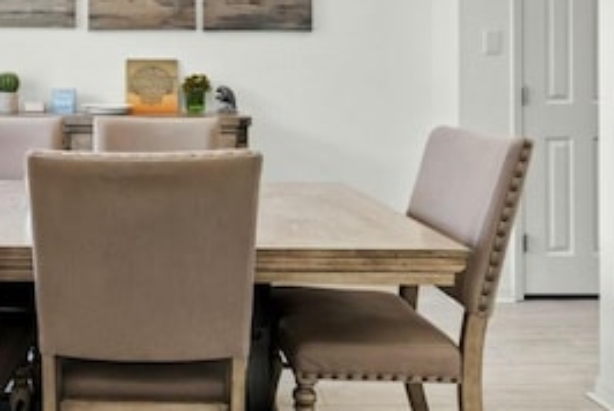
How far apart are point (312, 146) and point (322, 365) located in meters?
2.35

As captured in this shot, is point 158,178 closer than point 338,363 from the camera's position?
Yes

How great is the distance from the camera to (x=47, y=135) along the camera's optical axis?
8.53 feet

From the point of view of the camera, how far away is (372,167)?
414cm

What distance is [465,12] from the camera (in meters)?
3.79

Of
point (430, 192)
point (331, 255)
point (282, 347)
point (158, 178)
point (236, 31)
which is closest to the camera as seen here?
point (158, 178)

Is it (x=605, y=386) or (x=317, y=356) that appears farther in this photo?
(x=605, y=386)

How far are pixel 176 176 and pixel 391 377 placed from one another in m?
0.80

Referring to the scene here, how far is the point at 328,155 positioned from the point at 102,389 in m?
2.70

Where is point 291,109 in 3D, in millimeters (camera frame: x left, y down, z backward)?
(89, -525, -3991)

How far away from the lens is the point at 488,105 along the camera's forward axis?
3.86m

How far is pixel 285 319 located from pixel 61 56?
233 centimetres

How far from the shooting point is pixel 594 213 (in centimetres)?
400

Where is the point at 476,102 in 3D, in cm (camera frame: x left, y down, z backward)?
(-81, -53, -385)

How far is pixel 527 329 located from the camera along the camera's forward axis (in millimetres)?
3566

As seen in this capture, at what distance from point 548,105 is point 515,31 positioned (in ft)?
1.30

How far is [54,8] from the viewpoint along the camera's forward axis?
359 cm

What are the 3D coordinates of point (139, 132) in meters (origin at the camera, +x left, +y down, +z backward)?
(0.60, -0.26, -2.57)

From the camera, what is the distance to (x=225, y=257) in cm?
142

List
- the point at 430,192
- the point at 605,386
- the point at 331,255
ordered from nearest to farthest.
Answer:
the point at 331,255
the point at 430,192
the point at 605,386

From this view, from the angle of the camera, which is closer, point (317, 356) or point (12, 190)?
point (317, 356)

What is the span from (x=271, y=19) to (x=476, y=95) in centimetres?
109

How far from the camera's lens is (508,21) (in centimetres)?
382
